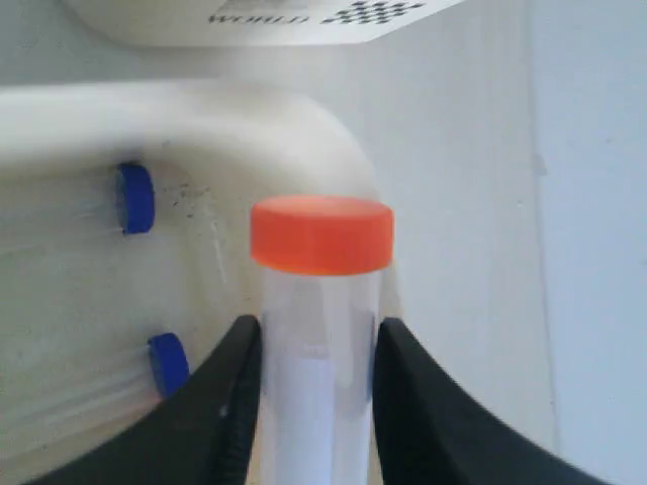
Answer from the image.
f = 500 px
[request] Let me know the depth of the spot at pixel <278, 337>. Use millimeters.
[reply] 104
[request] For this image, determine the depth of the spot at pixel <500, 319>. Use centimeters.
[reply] 41.7
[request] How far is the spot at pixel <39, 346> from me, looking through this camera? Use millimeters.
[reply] 240
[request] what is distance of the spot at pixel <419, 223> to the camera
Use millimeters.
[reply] 362
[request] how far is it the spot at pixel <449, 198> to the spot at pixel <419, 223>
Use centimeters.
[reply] 3.5
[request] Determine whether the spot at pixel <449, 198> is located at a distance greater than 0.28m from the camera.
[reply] Yep
